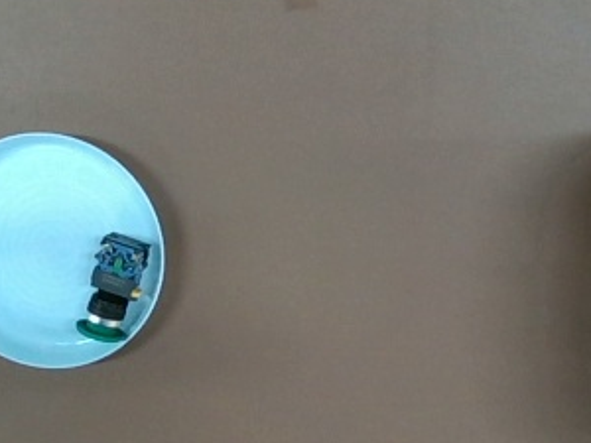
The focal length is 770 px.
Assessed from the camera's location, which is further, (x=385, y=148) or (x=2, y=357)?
(x=2, y=357)

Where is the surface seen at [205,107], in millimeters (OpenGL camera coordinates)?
(-68, 86, -572)

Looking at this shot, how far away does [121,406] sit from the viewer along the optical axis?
615mm

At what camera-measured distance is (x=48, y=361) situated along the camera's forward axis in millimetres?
594

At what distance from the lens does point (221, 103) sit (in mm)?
571

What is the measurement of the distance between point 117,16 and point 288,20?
0.419 ft

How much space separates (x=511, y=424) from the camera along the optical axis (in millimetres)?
602

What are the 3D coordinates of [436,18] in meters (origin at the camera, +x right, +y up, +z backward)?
(0.101, 0.146, -0.555)

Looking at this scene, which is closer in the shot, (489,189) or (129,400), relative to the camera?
(489,189)

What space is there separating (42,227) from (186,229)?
0.114 metres

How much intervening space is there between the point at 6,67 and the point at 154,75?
0.115 metres

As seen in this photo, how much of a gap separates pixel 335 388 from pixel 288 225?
0.446ft

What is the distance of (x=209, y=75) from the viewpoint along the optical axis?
56.8cm

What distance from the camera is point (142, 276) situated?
1.912 feet

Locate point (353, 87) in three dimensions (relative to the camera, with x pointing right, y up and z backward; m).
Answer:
(0.042, 0.098, -0.565)

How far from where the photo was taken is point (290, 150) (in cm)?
57.5

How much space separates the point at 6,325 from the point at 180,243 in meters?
0.159

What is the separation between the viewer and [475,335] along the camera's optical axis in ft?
1.940

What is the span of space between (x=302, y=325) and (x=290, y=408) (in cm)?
6.9

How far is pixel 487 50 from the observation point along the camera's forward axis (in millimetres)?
557
